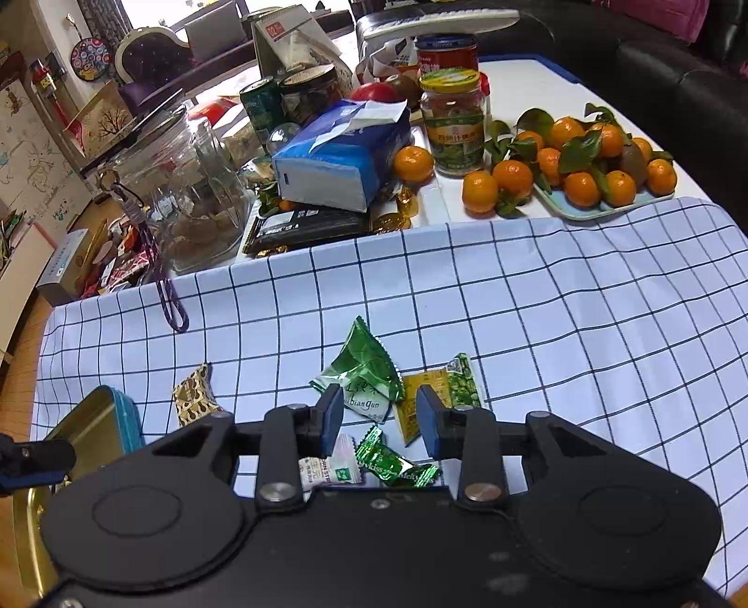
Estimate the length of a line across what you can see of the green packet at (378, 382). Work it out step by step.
True size: about 5.5 cm
Endpoints: (339, 353), (401, 399)
Size in pixels = sqrt((401 - 339)^2 + (399 - 353)^2) = 77 px
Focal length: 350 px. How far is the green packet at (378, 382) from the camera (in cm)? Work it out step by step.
Distance from the camera = focal length * true size / size in pixels = 350 * 5.5 / 77 = 25.0 cm
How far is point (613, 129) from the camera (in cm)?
26.9
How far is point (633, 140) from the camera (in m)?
0.305
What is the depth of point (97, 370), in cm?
30.6
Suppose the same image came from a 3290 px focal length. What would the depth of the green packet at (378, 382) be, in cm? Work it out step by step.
Distance from the camera = focal length * true size / size in pixels = 3290 * 5.5 / 77 = 235.0 cm
